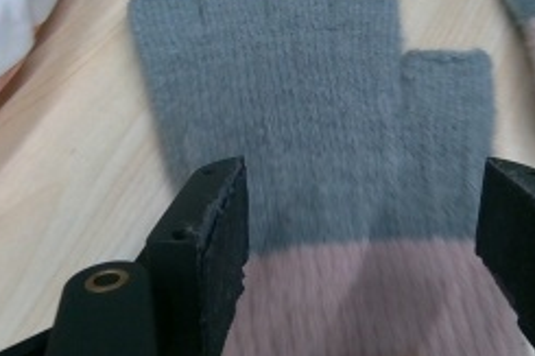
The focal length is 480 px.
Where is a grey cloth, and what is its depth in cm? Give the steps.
Pixel: (287, 88)
Edges: (157, 122), (491, 97)
Apparent size = √((491 − 157)² + (122 − 97)²) = 335 px
Real size ≈ 10.5 cm
Distance from the camera = focal length × real size ÷ apparent size = 480 × 10.5 ÷ 335 = 15.0 cm
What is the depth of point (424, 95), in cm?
14.8
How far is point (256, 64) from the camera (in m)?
0.152
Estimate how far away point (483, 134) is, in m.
0.147
